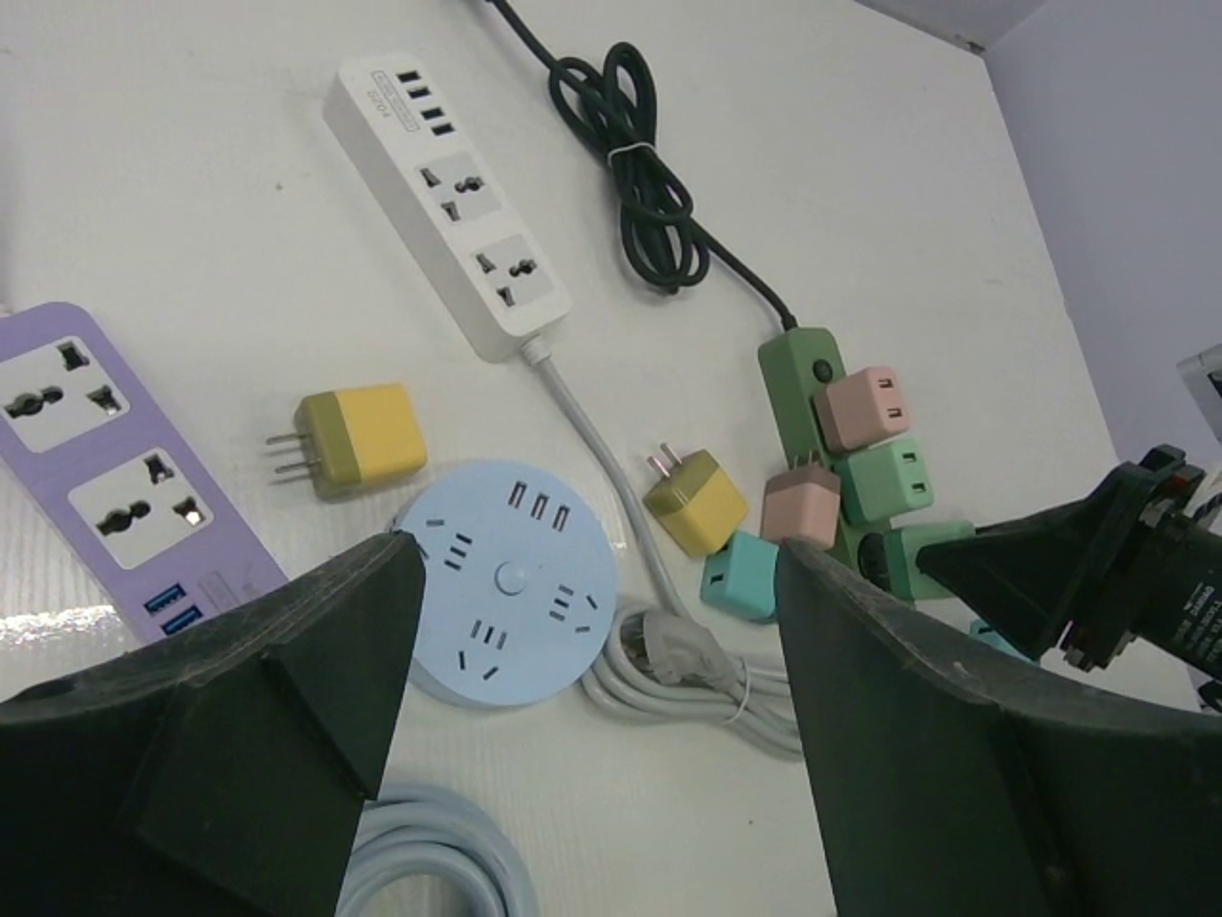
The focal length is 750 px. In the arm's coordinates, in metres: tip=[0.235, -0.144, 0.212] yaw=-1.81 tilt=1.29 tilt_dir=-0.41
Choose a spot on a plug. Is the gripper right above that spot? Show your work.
Plug: pixel (697, 505)
Where the gripper would land: (362, 641)
Gap right in the picture ~ 0.159 m
Gap up in the picture ~ 0.080 m
Picture right, in the arm's axes = (cos(yaw), sin(yaw)) = (cos(-1.81), sin(-1.81)) = (-0.237, -0.972)
Picture up, in the arm's axes = (-sin(yaw), cos(yaw)) = (0.972, -0.237)
Move = gap right * picture right + gap up * picture up = 0.159 * (-0.237, -0.972) + 0.080 * (0.972, -0.237) = (0.040, -0.174) m
Goal = tip + move = (0.235, -0.144) + (0.040, -0.174) = (0.275, -0.318) m
Length of the move = sqrt(0.040**2 + (-0.174)**2) = 0.179 m
Lined up (within 0.02 m)? 0.179 >= 0.02, so no
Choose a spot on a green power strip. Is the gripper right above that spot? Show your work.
Green power strip: pixel (799, 362)
Where the gripper would land: (362, 641)
Gap right in the picture ~ 0.238 m
Gap up in the picture ~ 0.186 m
Picture right, in the arm's axes = (cos(yaw), sin(yaw)) = (cos(-1.81), sin(-1.81)) = (-0.237, -0.972)
Picture up, in the arm's axes = (-sin(yaw), cos(yaw)) = (0.972, -0.237)
Move = gap right * picture right + gap up * picture up = 0.238 * (-0.237, -0.972) + 0.186 * (0.972, -0.237) = (0.124, -0.275) m
Goal = tip + move = (0.235, -0.144) + (0.124, -0.275) = (0.359, -0.419) m
Length of the move = sqrt(0.124**2 + (-0.275)**2) = 0.302 m
Lined up (within 0.02 m)? 0.302 >= 0.02, so no
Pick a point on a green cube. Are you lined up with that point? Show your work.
Green cube: pixel (884, 478)
Where the gripper would land: (362, 641)
Gap right in the picture ~ 0.260 m
Gap up in the picture ~ 0.103 m
Picture right, in the arm's axes = (cos(yaw), sin(yaw)) = (cos(-1.81), sin(-1.81)) = (-0.237, -0.972)
Picture up, in the arm's axes = (-sin(yaw), cos(yaw)) = (0.972, -0.237)
Move = gap right * picture right + gap up * picture up = 0.260 * (-0.237, -0.972) + 0.103 * (0.972, -0.237) = (0.038, -0.277) m
Goal = tip + move = (0.235, -0.144) + (0.038, -0.277) = (0.273, -0.421) m
Length of the move = sqrt(0.038**2 + (-0.277)**2) = 0.280 m
Lined up (within 0.02 m)? 0.280 >= 0.02, so no
